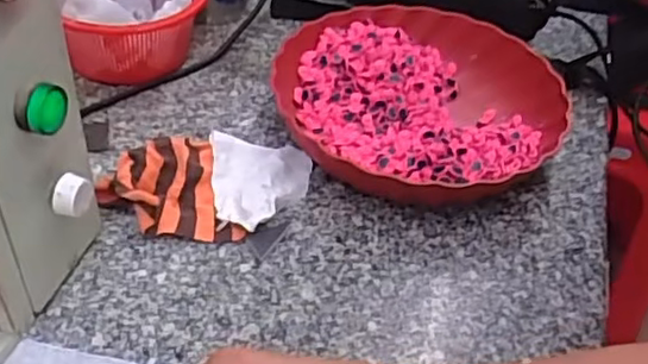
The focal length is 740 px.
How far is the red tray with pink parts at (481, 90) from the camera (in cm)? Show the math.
Edges: (270, 74), (565, 138)
Real size ≈ 25.9 cm
Size in the image = sqrt((565 - 270)^2 + (138 - 74)^2) = 302 px
Distance = focal length * real size / size in the image = 740 * 25.9 / 302 = 63.5 cm
